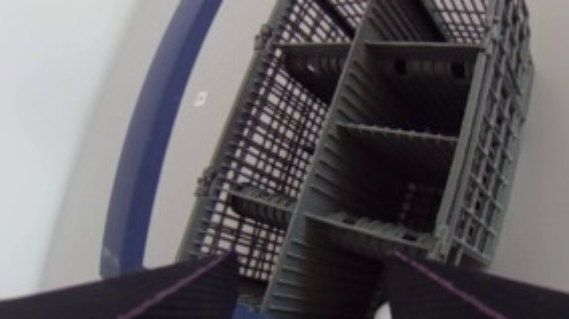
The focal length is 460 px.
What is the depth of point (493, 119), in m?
0.206
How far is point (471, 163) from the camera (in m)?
0.186
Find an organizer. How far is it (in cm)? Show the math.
Location: (358, 173)
Edge pixels: (242, 89), (508, 194)
Size in the image = √((508 - 242)² + (194 - 89)²) = 286 px
Actual size ≈ 16.9 cm
Depth = focal length × actual size / size in the image = 460 × 16.9 / 286 = 27.2 cm
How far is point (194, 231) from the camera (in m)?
0.259
